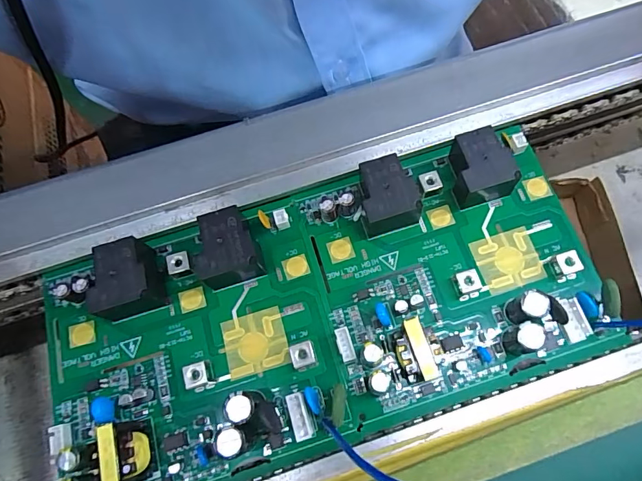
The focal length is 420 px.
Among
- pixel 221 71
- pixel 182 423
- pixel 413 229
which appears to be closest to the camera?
pixel 182 423

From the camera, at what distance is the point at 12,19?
0.685 feet

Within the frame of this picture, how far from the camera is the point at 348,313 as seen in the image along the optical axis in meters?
0.199

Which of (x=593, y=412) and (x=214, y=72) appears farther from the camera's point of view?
(x=214, y=72)

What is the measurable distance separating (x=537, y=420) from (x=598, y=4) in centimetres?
60.6

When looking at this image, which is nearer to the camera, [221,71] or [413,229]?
[413,229]

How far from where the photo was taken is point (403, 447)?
17.3cm

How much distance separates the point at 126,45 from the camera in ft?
0.737

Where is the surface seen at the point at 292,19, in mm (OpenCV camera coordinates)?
(-12, -105, 206)

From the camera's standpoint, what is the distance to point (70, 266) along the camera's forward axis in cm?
22.2

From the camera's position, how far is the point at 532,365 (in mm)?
183

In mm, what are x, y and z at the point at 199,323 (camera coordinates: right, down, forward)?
(-57, 40, 207)

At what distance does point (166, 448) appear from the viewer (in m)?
0.188

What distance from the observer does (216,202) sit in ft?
0.729

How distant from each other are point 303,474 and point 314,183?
0.136 meters

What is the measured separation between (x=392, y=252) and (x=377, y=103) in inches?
3.17

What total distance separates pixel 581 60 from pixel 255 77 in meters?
0.180

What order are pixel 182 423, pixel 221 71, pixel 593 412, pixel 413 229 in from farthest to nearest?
pixel 221 71 > pixel 413 229 > pixel 182 423 > pixel 593 412

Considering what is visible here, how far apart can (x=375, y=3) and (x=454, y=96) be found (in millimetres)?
64

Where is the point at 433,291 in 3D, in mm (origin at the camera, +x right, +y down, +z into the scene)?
(55, 25, 199)

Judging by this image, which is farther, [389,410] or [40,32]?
[40,32]

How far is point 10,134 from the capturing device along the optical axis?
540 millimetres
